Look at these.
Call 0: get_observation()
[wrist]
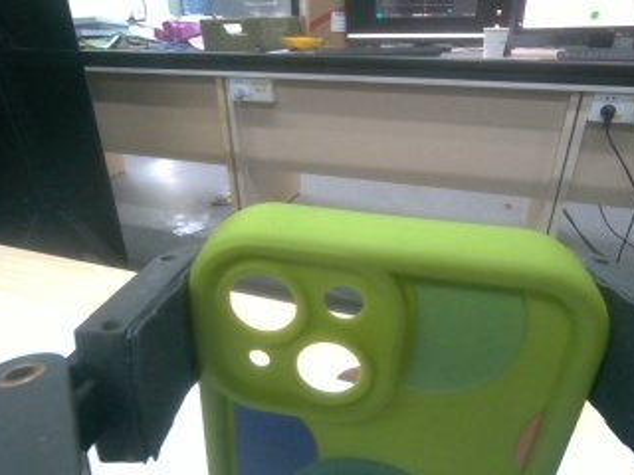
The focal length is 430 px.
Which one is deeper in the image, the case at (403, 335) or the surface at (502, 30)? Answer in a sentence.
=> It's the surface at (502, 30).
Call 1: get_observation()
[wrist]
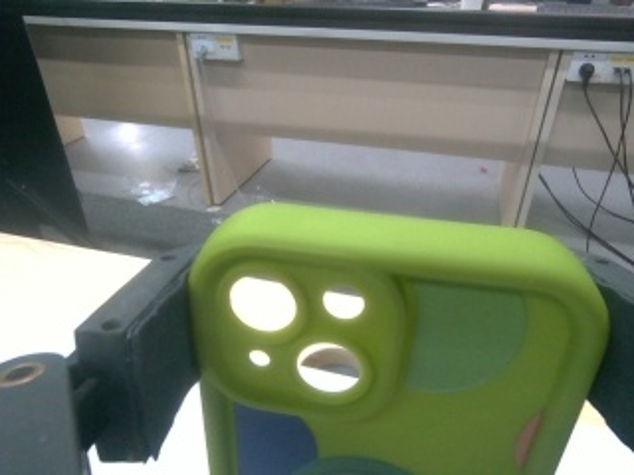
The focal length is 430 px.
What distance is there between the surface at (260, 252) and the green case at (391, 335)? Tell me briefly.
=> About 0.03 m.
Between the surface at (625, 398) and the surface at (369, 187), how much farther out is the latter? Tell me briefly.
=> Something like 1.85 m.
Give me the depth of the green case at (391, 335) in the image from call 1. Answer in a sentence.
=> The green case at (391, 335) in the image from call 1 sits about 0.08 m away.
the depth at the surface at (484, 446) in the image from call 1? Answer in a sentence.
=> It's 0.09 m away.
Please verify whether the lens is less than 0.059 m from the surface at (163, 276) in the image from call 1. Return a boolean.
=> False
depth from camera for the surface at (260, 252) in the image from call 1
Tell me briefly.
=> Depth: 0.08 m.
